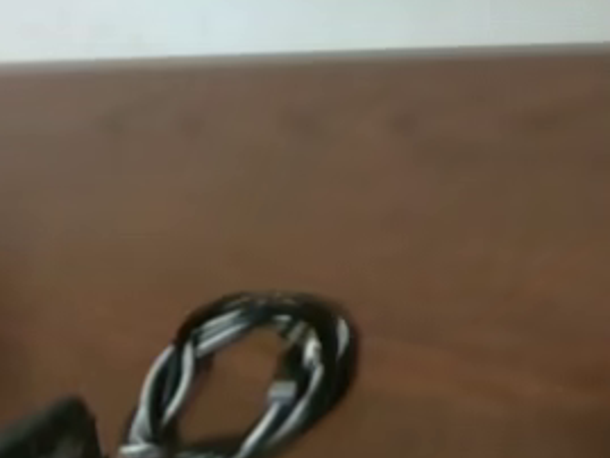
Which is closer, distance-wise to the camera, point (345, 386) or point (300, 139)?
point (345, 386)

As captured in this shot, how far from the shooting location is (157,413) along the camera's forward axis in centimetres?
41.9

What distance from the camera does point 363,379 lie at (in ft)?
1.316

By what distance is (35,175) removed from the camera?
2.231ft

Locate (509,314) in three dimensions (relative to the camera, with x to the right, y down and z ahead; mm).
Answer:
(113, 47, 398)

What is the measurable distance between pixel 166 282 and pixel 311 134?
0.165 metres

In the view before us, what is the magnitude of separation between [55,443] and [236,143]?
53.6cm

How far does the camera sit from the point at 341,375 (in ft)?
1.321

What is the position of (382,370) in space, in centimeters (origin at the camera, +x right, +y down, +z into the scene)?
(4.2, 7.6, 40.1)

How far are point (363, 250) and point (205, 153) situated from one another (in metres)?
0.204

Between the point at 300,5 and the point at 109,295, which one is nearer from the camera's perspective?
the point at 109,295

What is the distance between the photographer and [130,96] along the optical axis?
2.431 ft

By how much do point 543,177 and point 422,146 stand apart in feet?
0.331

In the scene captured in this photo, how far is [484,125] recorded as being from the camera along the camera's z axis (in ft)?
1.741

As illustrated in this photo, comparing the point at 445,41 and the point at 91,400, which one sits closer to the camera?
the point at 91,400

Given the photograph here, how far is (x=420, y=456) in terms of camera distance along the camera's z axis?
355 millimetres

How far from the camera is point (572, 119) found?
1.655 feet
